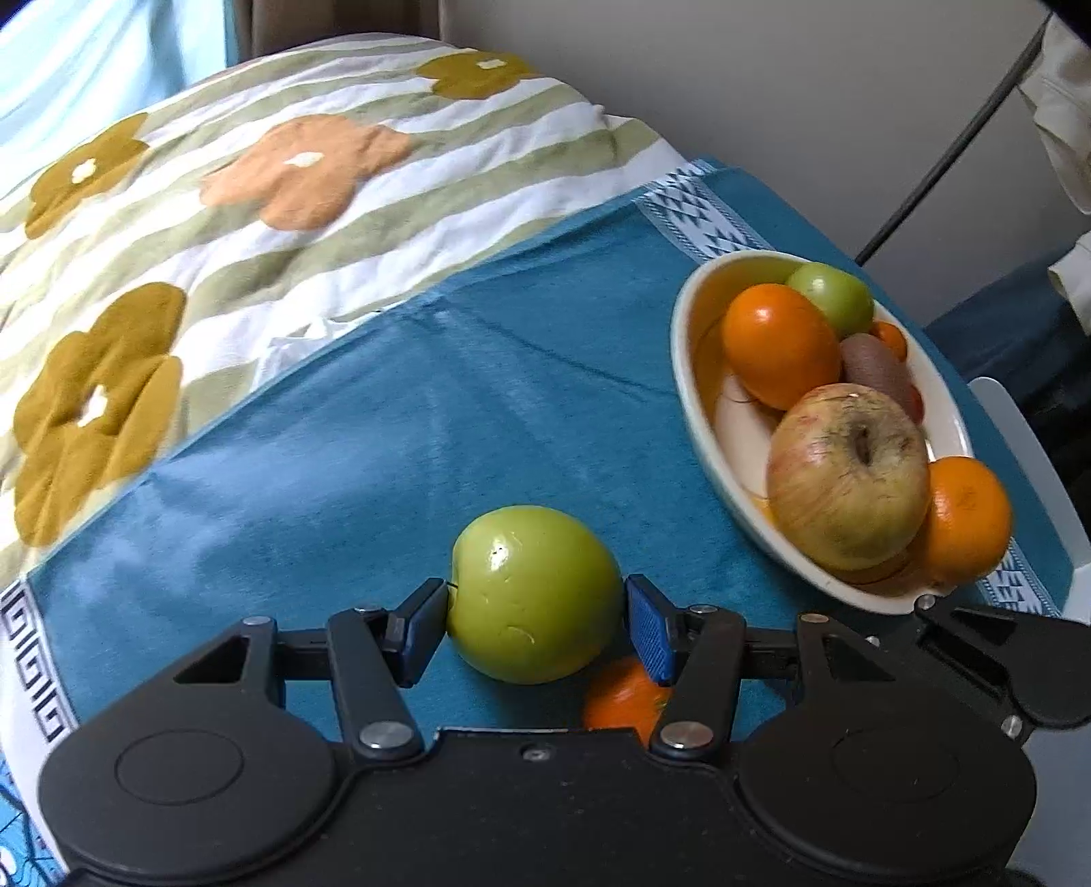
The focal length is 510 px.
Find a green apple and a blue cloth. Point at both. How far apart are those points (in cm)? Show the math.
Green apple: pixel (536, 595), depth ≈ 12.9 cm
Blue cloth: pixel (524, 380), depth ≈ 22.1 cm
Gap in the image plane ≈ 7.2 cm
Depth gap = 22.1 - 12.9 = 9.2 cm
Straight-line distance = √(gap in the image plane² + depth gap²) = √(7.2² + 9.2²) = 11.7 cm
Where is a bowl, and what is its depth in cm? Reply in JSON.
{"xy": [729, 426], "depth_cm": 22.3}
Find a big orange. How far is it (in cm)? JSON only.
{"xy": [782, 349], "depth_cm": 19.3}
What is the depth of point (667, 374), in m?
0.236
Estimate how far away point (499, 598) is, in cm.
12.9
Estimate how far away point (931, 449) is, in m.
0.240
